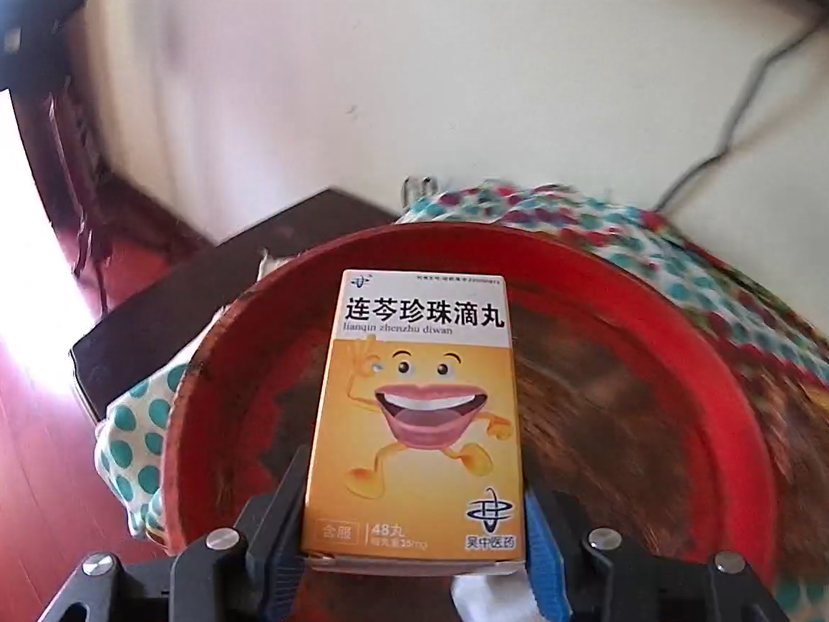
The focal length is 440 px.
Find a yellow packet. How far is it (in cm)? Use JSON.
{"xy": [414, 469], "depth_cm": 8.9}
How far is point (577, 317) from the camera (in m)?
0.304
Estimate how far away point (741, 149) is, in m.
0.309
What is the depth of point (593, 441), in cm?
23.3
